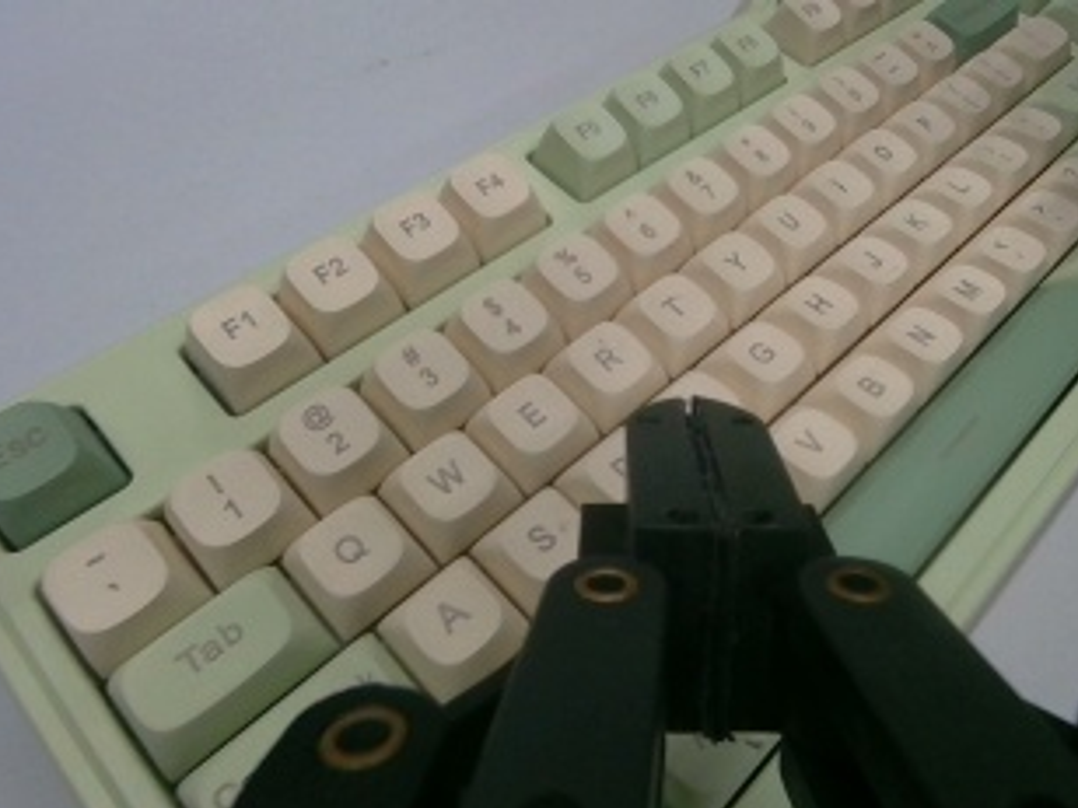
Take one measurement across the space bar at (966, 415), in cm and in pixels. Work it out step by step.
Actual span ≈ 1.7 cm
Edges: (942, 393), (1009, 455)
Span in pixels = √((1009 − 942)² + (455 − 393)²) = 91 px
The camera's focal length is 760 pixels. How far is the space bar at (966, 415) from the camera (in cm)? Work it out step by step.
Distance from the camera = focal length × actual span ÷ span in pixels = 760 × 1.7 ÷ 91 = 14.2 cm
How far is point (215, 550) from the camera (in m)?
0.115
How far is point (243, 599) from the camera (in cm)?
11.3
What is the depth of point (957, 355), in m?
0.153
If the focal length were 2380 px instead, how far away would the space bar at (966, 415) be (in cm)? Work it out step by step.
Distance from the camera = focal length × actual span ÷ span in pixels = 2380 × 1.7 ÷ 91 = 44.5 cm
